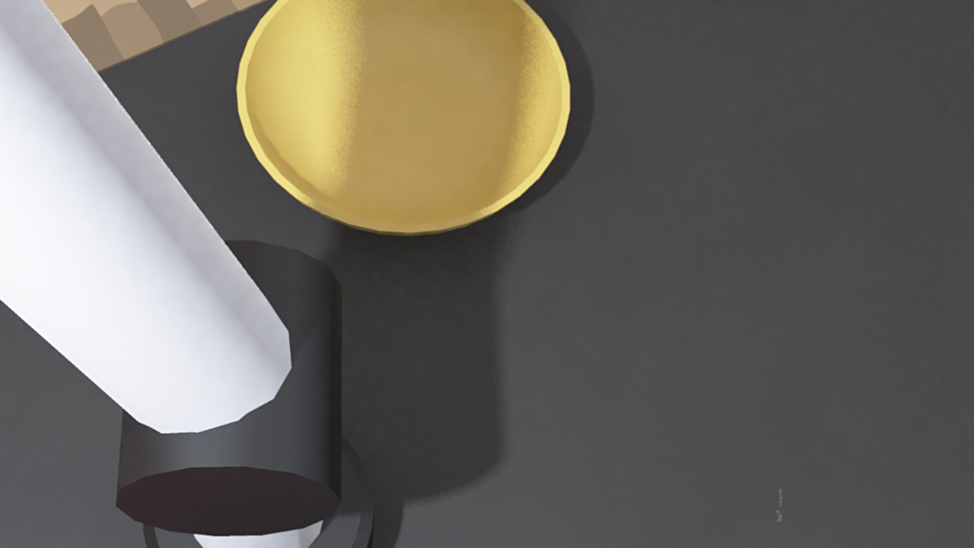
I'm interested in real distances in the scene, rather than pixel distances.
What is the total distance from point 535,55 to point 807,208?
12.5cm

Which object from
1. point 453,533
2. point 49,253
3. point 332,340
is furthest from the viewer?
point 453,533

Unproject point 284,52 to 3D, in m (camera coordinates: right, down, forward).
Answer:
(-0.080, -0.088, 0.574)

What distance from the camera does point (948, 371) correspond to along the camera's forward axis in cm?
55.1

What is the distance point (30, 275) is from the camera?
0.275 metres

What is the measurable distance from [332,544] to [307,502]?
3.86 inches

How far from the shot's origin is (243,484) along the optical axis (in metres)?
0.359

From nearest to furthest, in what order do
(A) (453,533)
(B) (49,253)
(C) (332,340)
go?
(B) (49,253), (C) (332,340), (A) (453,533)

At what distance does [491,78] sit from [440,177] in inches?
1.96

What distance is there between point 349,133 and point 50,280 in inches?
11.99

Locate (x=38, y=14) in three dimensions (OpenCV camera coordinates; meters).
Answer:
(-0.076, -0.044, 0.246)

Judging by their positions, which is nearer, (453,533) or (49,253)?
(49,253)

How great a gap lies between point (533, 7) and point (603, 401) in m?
0.181

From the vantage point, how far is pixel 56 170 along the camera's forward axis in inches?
10.11

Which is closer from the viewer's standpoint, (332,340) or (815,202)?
(332,340)

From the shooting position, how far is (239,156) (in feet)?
1.878

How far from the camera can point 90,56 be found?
58.7 cm

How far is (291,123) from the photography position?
56.9 centimetres

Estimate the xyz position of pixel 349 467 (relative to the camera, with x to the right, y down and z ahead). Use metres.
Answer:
(-0.045, 0.064, 0.480)

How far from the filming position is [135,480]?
1.162 ft

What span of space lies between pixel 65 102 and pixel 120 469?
13.5cm

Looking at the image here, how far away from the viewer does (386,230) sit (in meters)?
0.525
